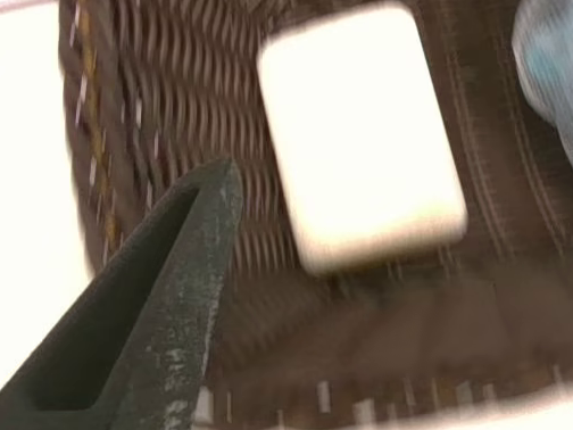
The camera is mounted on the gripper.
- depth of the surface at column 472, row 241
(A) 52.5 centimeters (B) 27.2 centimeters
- (B) 27.2 centimeters
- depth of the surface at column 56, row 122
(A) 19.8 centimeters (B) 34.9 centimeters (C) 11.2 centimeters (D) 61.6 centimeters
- (B) 34.9 centimeters
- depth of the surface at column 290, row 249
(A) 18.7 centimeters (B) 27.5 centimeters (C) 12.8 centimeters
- (B) 27.5 centimeters
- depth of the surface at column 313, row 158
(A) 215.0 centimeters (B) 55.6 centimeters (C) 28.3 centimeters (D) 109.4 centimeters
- (C) 28.3 centimeters
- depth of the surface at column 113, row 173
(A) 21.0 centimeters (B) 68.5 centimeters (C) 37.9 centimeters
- (A) 21.0 centimeters
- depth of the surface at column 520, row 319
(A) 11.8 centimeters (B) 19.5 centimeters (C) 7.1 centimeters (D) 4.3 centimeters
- (B) 19.5 centimeters
